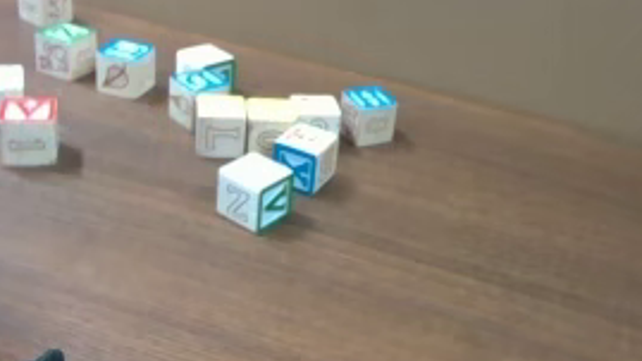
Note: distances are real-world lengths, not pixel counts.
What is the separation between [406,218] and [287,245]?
3.10 inches

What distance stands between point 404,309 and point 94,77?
31.6cm

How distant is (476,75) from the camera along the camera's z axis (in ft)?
2.057

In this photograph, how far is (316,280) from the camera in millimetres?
414

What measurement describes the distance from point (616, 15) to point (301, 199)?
286 millimetres

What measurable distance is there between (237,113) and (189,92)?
0.151ft

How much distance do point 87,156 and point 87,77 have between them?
0.378ft

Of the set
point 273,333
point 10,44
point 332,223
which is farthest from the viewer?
point 10,44

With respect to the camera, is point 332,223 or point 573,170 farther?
point 573,170

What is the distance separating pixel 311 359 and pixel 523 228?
6.92 inches

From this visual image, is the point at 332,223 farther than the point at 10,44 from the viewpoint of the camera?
No

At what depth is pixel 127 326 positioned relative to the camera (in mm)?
377

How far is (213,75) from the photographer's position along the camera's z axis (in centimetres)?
55.1

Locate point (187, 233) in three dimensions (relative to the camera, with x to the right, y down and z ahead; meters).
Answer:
(-0.070, 0.028, 0.442)

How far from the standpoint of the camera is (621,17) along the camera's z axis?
562 mm

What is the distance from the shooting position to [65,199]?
1.508 ft

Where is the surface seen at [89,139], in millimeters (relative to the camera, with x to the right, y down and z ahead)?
(-143, -27, 516)

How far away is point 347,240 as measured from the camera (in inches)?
17.64

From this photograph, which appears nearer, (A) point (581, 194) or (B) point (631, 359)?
(B) point (631, 359)

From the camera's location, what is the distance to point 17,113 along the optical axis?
47.7 cm

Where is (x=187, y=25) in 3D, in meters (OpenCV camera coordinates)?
(-0.114, -0.137, 0.698)

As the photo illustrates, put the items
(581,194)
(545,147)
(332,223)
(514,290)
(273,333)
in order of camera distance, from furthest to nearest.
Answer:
(545,147), (581,194), (332,223), (514,290), (273,333)

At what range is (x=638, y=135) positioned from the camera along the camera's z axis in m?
0.601
